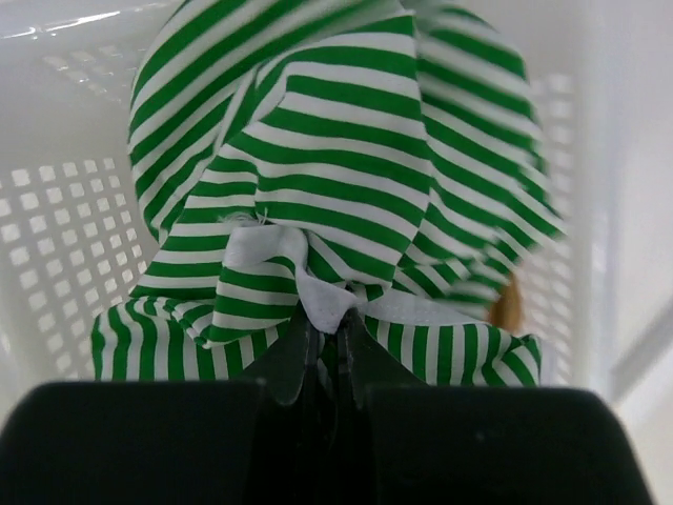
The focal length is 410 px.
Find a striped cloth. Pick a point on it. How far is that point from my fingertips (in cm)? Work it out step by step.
Where the fingertips would meet: at (332, 309), depth ≈ 14.9 cm
Striped cloth: at (334, 153), depth ≈ 12.3 cm
Ahead = object depth - fingertip depth = 12.3 - 14.9 = -2.6 cm
Right of the fingertips ≈ 0.1 cm
Down from the fingertips ≈ -5.0 cm
Straight-line distance = √(ahead² + right² + down²) = √((-2.6)² + 0.1² + (-5.0)²) = 5.6 cm
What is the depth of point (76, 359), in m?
0.188
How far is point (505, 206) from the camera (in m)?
0.151
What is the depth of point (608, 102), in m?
0.252
